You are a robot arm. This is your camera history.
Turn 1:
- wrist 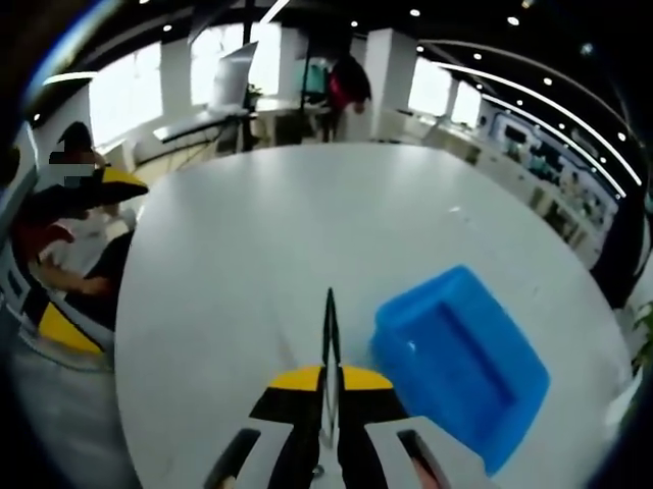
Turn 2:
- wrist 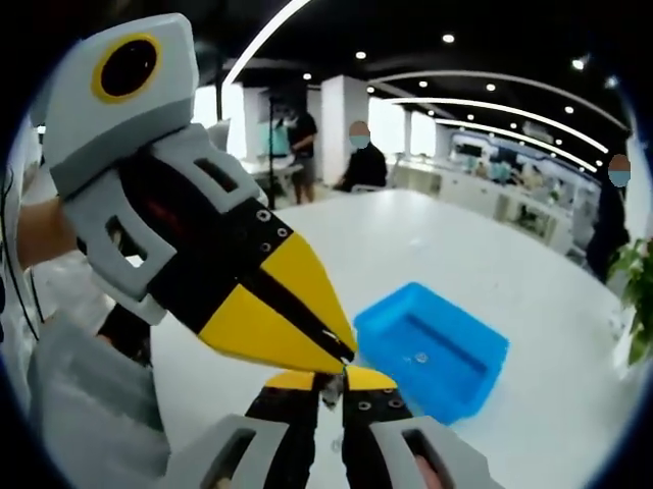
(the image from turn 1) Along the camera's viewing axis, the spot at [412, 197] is 0.416 meters out.
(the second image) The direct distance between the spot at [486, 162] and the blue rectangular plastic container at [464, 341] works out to 4.978 meters.
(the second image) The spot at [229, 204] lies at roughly 0.072 meters from the camera.
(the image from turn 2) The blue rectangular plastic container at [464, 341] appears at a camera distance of 0.237 meters.
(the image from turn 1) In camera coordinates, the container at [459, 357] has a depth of 0.180 meters.
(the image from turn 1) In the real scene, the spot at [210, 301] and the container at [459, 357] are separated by 0.270 meters, point to point.
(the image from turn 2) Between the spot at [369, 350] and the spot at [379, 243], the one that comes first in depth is the spot at [369, 350].
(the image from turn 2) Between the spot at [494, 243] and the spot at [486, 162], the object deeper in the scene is the spot at [486, 162].
